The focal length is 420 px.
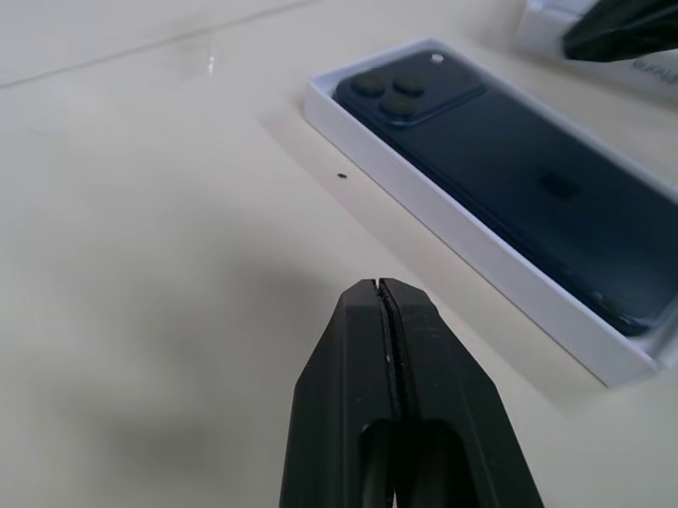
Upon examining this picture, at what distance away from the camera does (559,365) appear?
0.482 feet

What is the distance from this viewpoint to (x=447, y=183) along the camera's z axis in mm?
163

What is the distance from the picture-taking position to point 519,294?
153 mm

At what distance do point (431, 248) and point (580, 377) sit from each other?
7.0 centimetres

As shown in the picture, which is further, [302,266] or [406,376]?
[302,266]

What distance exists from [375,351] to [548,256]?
0.106m

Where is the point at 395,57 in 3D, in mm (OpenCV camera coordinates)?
(29, -103, 216)

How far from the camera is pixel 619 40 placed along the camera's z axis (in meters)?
0.163

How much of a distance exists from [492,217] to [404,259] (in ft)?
0.120

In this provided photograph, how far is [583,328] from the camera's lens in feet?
0.457

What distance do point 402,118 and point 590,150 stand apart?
0.089 meters

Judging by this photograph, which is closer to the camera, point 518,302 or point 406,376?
point 406,376

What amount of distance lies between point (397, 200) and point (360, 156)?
0.088ft

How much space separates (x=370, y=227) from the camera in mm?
175

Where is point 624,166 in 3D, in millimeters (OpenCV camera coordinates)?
(129, -41, 188)

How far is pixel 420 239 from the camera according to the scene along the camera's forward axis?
0.174m

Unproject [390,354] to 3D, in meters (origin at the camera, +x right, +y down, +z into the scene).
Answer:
(0.008, 0.016, 0.067)

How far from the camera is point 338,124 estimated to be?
0.192m

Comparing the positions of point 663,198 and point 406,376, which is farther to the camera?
point 663,198

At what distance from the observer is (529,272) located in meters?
0.145

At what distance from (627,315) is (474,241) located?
0.055 metres
